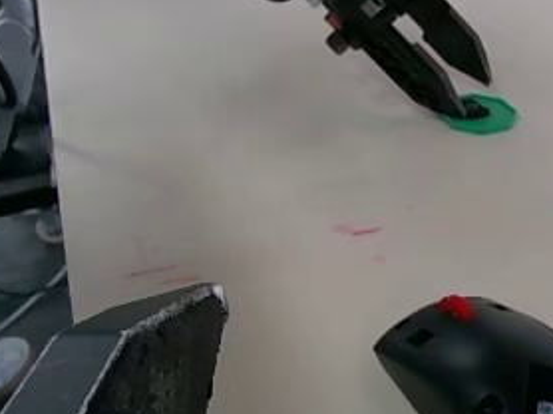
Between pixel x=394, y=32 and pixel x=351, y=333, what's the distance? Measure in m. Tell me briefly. Around 0.212m, point to point.
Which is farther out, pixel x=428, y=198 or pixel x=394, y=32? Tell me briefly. Pixel x=394, y=32 is farther.
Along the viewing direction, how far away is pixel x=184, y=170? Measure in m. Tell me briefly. Pixel x=184, y=170 sits about 0.428m away.
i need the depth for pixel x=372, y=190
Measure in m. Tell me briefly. Its depth is about 0.400m.
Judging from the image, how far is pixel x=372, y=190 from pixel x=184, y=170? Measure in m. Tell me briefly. The distance is about 0.102m.
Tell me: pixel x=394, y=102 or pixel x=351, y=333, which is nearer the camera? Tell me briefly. Pixel x=351, y=333 is nearer the lens.
